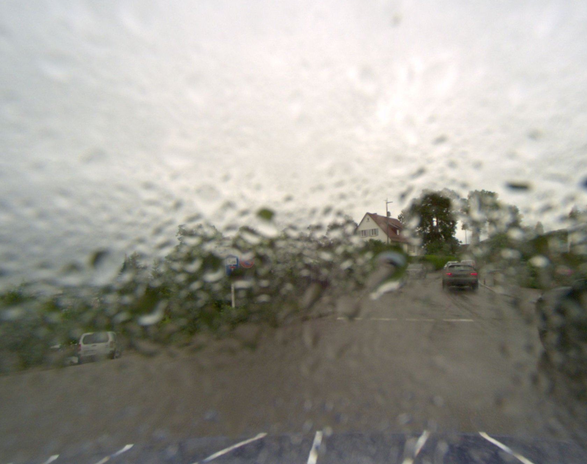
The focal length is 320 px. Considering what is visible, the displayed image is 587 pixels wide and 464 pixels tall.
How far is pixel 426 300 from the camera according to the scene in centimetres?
1384

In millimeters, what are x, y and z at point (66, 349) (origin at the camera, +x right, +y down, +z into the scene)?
(-15412, 8108, 22330)

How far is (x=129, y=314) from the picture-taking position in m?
60.2

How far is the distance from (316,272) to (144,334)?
56003mm

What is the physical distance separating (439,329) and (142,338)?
196ft

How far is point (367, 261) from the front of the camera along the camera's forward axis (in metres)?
21.7

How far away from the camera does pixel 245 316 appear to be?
29.9 feet

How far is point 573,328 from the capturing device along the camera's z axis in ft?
13.7

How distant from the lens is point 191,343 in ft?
31.7

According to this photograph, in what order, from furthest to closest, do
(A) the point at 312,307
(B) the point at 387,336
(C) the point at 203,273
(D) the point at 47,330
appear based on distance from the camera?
1. (D) the point at 47,330
2. (A) the point at 312,307
3. (C) the point at 203,273
4. (B) the point at 387,336

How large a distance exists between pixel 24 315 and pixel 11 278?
185 centimetres

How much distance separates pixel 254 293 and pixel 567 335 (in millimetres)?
8649

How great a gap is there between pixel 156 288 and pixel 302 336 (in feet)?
210

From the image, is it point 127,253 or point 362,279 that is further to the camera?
point 127,253

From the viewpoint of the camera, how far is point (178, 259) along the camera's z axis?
79368mm

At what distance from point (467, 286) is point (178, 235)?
7713 centimetres

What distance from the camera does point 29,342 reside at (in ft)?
55.1

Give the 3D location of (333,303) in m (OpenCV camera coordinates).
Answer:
(1.80, 3.16, 13.60)

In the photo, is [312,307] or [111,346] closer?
[312,307]

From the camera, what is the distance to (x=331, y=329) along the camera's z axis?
27.7 feet

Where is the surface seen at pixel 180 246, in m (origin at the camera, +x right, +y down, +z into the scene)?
(-26.21, 3.75, 78.12)

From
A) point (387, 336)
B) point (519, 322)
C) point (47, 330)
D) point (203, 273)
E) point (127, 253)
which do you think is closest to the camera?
point (387, 336)

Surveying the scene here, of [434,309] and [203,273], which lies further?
[434,309]
